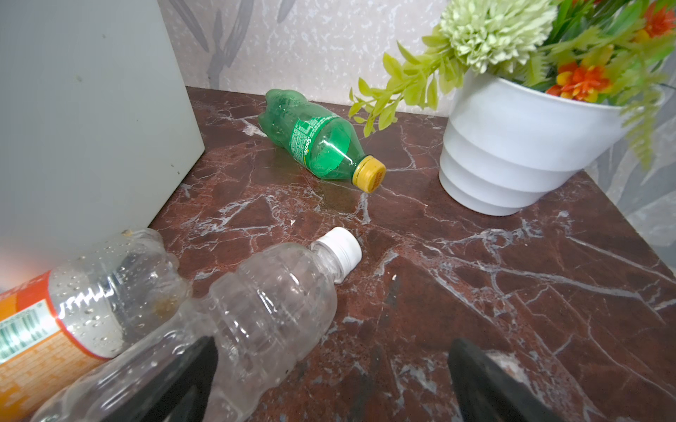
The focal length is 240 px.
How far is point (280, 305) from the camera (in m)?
0.125
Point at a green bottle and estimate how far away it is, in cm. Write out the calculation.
Position in the image: (318, 143)
Opposite edges: (306, 167), (337, 115)
Size in the image = sqrt((337 - 306)^2 + (167 - 115)^2) = 61 px
Physical size ≈ 5.7 cm
Depth = focal length * physical size / size in the image = 240 * 5.7 / 61 = 22.4 cm
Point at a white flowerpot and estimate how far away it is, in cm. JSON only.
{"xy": [512, 146], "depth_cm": 17.8}
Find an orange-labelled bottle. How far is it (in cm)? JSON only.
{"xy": [54, 318], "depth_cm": 11.1}
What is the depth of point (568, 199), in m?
0.263
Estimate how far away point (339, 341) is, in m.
0.162
